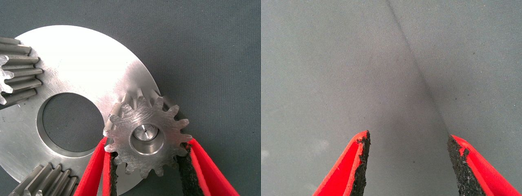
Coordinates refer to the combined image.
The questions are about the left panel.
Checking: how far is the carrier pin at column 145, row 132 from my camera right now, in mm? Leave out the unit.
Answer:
83
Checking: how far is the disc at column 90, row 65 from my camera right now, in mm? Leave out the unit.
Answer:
102
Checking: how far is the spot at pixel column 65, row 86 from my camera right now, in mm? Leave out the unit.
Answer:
106
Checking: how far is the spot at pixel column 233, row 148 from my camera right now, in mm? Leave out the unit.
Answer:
122
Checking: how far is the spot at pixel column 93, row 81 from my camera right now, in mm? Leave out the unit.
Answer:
105
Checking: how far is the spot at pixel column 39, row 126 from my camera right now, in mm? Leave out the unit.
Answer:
116
